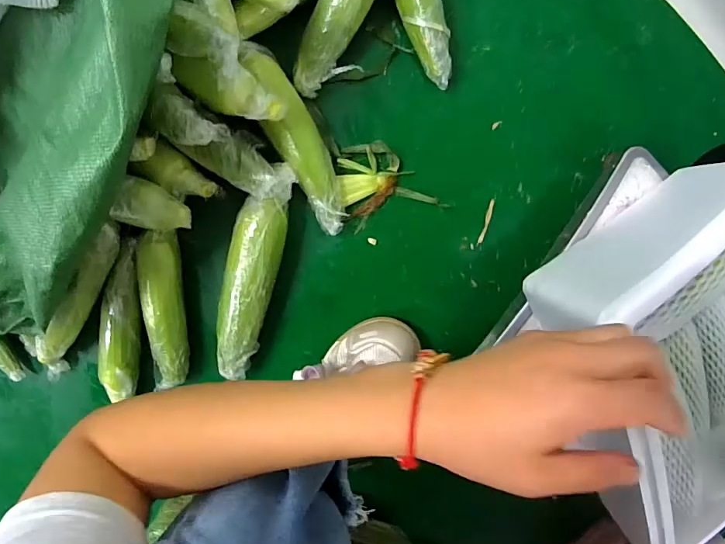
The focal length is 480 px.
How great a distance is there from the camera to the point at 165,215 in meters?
0.478

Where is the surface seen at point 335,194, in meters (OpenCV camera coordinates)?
(-0.030, -0.087, 0.532)

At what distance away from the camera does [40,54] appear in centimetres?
39.3

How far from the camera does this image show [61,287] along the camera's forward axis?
40.8cm

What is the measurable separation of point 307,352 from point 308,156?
0.778 feet

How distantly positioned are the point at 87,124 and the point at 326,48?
285 mm

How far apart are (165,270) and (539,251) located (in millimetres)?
457

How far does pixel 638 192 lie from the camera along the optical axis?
47.8cm

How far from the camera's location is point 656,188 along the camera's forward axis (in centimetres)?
47.6

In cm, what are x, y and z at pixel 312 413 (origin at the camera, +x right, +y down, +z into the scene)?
(-2.3, 6.9, 22.6)

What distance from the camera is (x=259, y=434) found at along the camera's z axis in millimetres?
224

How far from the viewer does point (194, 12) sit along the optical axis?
0.384 m

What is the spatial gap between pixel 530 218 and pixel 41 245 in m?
0.548

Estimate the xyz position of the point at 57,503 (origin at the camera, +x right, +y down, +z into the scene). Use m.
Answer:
(-0.144, 0.123, 0.184)

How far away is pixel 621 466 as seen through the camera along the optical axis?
189mm

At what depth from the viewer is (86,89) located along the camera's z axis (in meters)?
0.328
